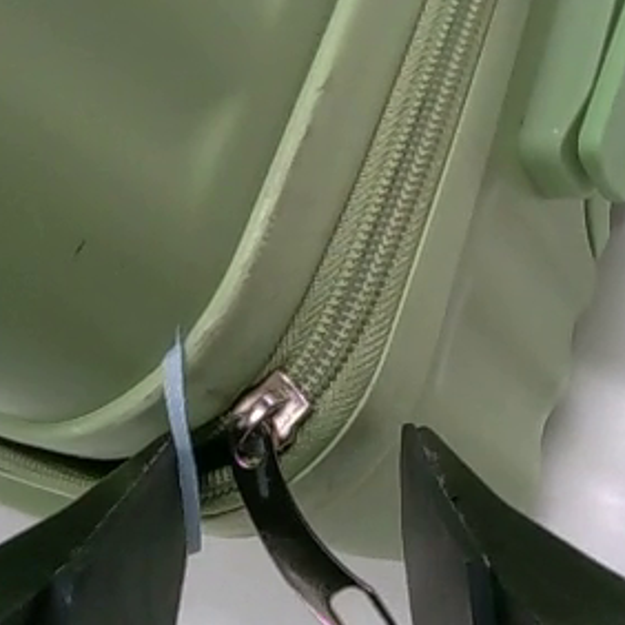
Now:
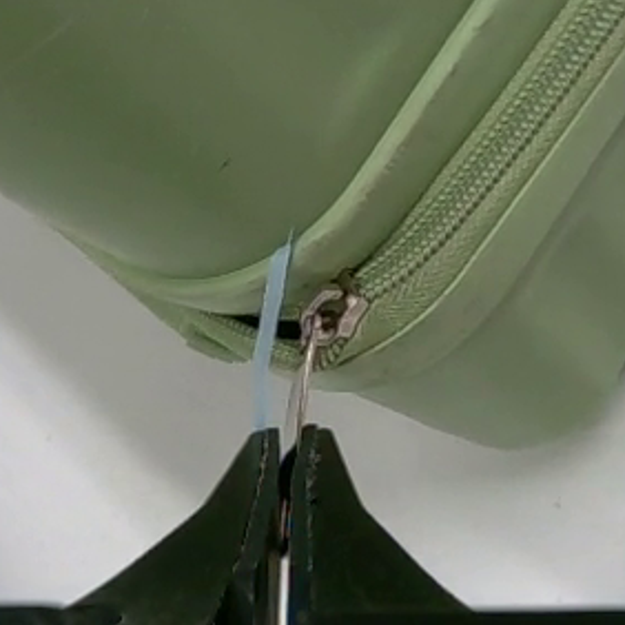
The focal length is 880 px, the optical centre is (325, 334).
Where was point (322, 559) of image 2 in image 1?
on the gripper
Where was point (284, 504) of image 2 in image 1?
on the gripper
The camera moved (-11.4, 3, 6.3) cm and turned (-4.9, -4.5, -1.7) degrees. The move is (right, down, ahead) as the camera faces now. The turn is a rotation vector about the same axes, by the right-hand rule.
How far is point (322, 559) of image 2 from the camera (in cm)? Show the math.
Same point in image 1: it moves with the camera, so can't triangulate
Estimated depth ~ 8.9 cm
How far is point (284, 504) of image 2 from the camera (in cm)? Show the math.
Same point in image 1: it moves with the camera, so can't triangulate
Estimated depth ~ 11.1 cm
